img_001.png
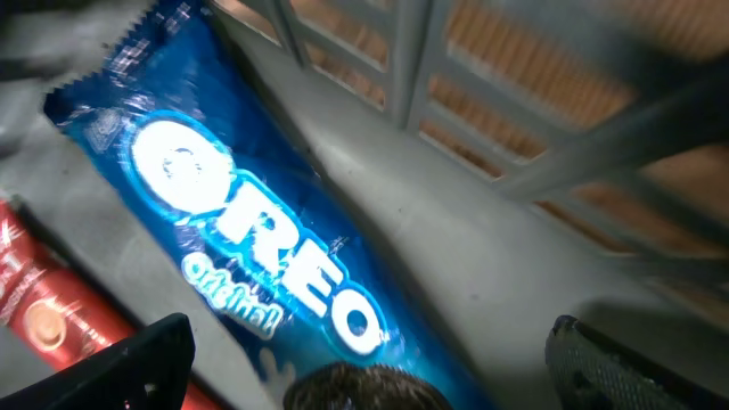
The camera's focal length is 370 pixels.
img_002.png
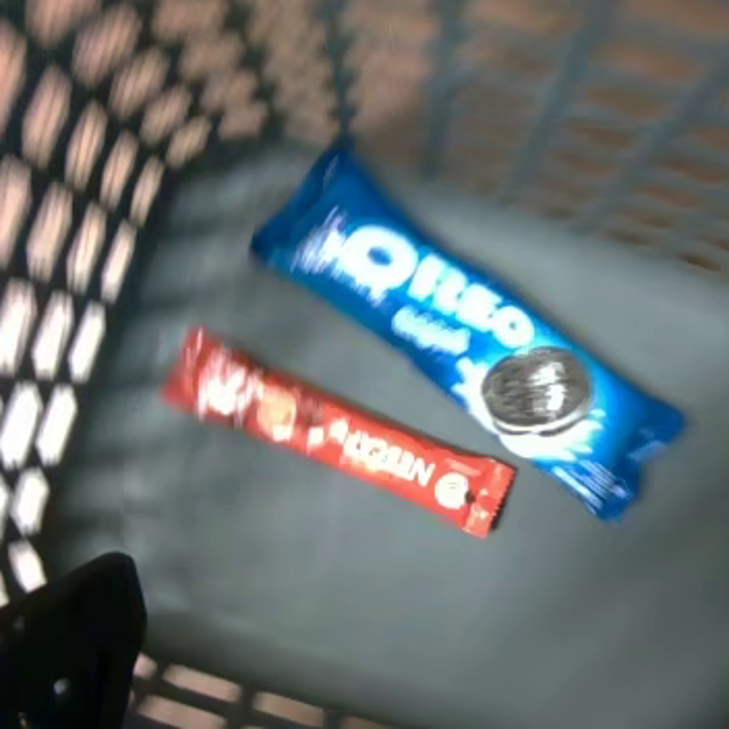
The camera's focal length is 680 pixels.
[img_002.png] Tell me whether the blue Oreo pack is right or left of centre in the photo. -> right
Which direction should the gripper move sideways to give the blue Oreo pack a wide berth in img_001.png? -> right
